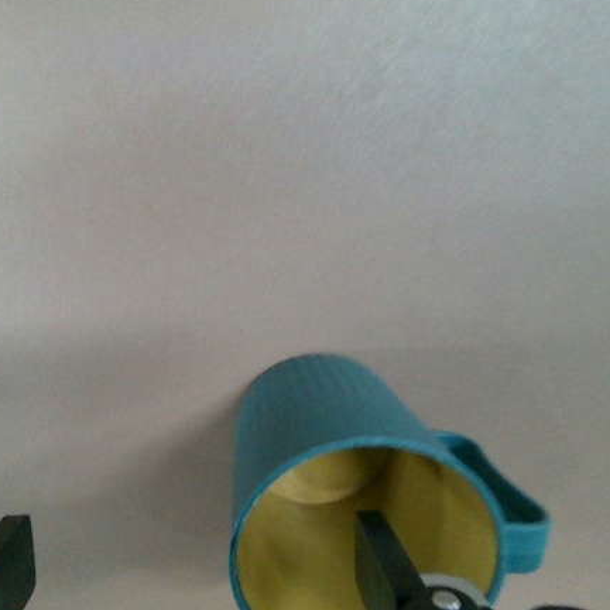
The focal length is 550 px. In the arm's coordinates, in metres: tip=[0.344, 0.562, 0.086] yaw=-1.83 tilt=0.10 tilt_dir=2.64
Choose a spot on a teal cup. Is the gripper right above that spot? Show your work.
Teal cup: pixel (342, 431)
Going straight down, the gripper lands at: (210, 416)
Gap right in the picture ≈ 0.043 m
Gap up in the picture ≈ 0.026 m (measured parallel to the ground, though from here the point appears below the landing spot)
Picture right, in the arm's axes = (cos(yaw), sin(yaw)) = (cos(-1.83), sin(-1.83)) = (-0.256, -0.967)
Picture up, in the arm's axes = (-sin(yaw), cos(yaw)) = (0.967, -0.256)
Move = gap right × picture right + gap up × picture up = 0.043 × (-0.256, -0.967) + 0.026 × (0.967, -0.256) = (0.014, -0.048) m
New position = tip + move = (0.344, 0.562) + (0.014, -0.048) = (0.358, 0.514) m
Distance to move = √(0.014² + (-0.048)²) = 0.050 m
Lined up (within 0.02 m)? 0.050 ≥ 0.02, so no
